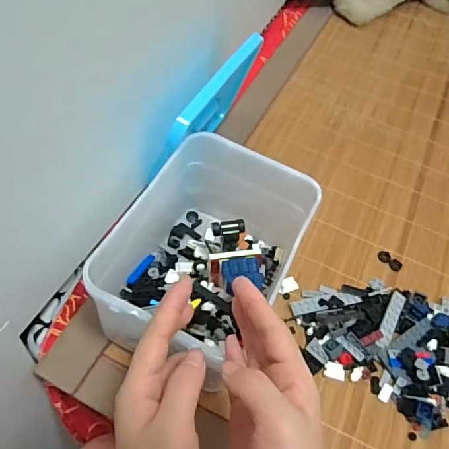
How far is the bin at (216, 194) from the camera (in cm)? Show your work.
Endpoints: (236, 143), (129, 350)
Actual size ~ 22.9 cm
Size in pixels = sqrt((236 - 129)**2 + (350 - 143)**2) = 233 px
Focal length ~ 470 px
Depth = focal length * actual size / size in pixels = 470 * 22.9 / 233 = 46.2 cm
